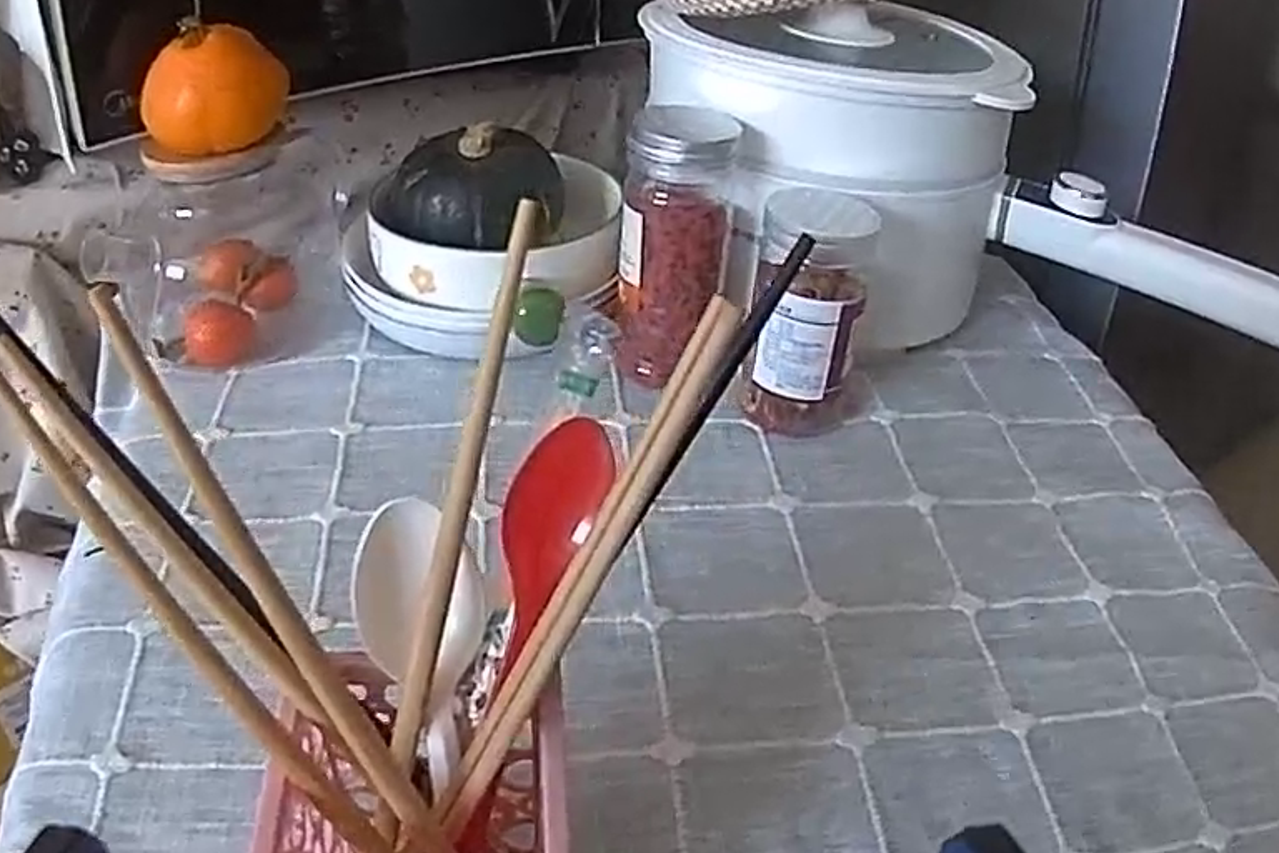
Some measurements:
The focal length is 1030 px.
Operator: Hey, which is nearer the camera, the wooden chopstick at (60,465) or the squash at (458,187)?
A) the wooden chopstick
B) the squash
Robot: A
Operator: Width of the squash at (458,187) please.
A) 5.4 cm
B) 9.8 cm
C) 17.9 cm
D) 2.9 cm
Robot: B
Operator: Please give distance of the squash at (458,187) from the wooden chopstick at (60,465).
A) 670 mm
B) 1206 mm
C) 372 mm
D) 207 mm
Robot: C
